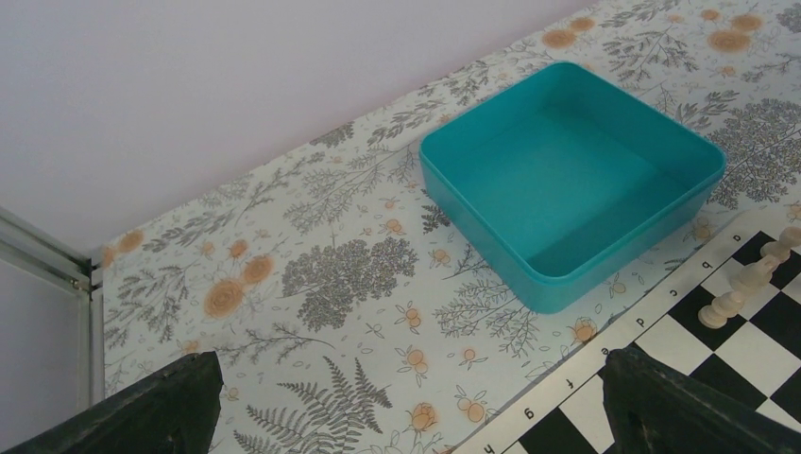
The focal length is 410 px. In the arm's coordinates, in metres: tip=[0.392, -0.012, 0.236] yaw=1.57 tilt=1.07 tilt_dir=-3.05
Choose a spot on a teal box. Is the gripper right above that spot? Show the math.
Teal box: at (569, 175)
Spot straight below the gripper: below the image
Gap right in the image ≈ 0.118 m
Gap up in the image ≈ 0.240 m
Image right, in the arm's axes = (cos(yaw), sin(yaw)) = (cos(1.57), sin(1.57)) = (0.001, 1.000)
Image up, in the arm's axes = (-sin(yaw), cos(yaw)) = (-1.000, 0.001)
Move = gap right × image right + gap up × image up = 0.118 × (0.001, 1.000) + 0.240 × (-1.000, 0.001) = (-0.240, 0.118) m
Goal = tip + move = (0.392, -0.012) + (-0.240, 0.118) = (0.152, 0.106) m
Length of the move = √((-0.240)² + 0.118²) = 0.267 m
Lined up (within 0.02 m)? 0.267 ≥ 0.02, so no
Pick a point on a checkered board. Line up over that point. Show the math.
Checkered board: at (741, 357)
Spot straight below the gripper: below the image
Gap right in the image ≈ 0.192 m
Gap up in the image ≈ 0.062 m
Image right, in the arm's axes = (cos(yaw), sin(yaw)) = (cos(1.57), sin(1.57)) = (0.001, 1.000)
Image up, in the arm's axes = (-sin(yaw), cos(yaw)) = (-1.000, 0.001)
Move = gap right × image right + gap up × image up = 0.192 × (0.001, 1.000) + 0.062 × (-1.000, 0.001) = (-0.062, 0.192) m
Goal = tip + move = (0.392, -0.012) + (-0.062, 0.192) = (0.330, 0.180) m
Length of the move = √((-0.062)² + 0.192²) = 0.202 m
Lined up before moving (within 0.02 m)? 0.202 ≥ 0.02, so no
